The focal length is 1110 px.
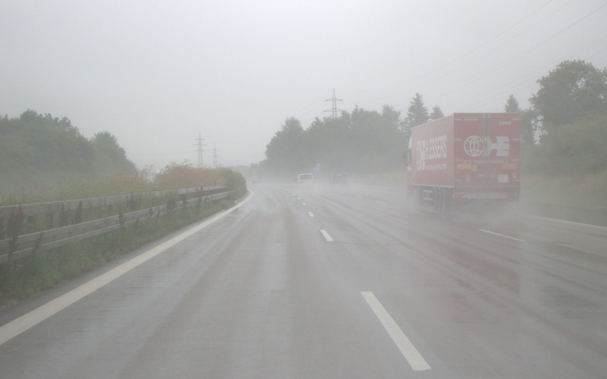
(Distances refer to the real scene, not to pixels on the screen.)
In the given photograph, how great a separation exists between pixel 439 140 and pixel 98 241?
24.1 meters

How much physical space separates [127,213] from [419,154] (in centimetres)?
1961

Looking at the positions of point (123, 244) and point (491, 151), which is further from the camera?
point (491, 151)

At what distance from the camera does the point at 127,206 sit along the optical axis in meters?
25.3

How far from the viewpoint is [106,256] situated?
2086 centimetres

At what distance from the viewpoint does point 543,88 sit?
4217cm

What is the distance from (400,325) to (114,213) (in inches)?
483

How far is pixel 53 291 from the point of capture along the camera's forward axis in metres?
15.2

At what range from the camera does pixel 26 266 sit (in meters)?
14.8

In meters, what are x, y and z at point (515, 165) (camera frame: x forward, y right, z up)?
(42.56, 8.10, 0.90)

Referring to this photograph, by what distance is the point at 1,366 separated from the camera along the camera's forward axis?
910cm

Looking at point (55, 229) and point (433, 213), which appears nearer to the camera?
point (55, 229)

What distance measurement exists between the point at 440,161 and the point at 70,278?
91.5 feet

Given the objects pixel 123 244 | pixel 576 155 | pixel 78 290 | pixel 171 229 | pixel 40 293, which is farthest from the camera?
pixel 576 155

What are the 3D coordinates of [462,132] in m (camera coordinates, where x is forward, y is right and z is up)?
(42.54, 6.09, 2.16)

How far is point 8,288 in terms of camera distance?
14310mm

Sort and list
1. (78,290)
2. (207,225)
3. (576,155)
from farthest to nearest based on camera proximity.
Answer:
1. (576,155)
2. (207,225)
3. (78,290)

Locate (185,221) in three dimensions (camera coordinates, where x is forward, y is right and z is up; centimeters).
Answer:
(3406, -362, -99)

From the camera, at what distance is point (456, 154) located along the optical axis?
4262cm

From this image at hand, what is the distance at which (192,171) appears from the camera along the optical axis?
52.6 metres

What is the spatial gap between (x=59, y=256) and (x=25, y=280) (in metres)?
2.24

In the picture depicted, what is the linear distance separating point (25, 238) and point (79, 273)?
8.69 feet

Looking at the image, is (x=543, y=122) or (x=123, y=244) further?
(x=543, y=122)
